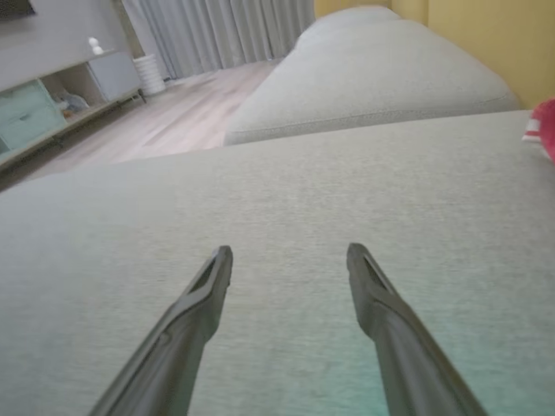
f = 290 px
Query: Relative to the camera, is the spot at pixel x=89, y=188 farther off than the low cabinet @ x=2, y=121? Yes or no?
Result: no
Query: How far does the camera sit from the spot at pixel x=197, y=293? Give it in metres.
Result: 0.085 m
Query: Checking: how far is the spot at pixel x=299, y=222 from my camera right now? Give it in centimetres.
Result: 20.7 cm
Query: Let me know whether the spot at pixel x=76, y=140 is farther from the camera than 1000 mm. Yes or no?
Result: yes
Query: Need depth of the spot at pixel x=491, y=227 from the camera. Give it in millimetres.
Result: 167 mm
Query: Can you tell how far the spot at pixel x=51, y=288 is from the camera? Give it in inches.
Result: 8.5 in
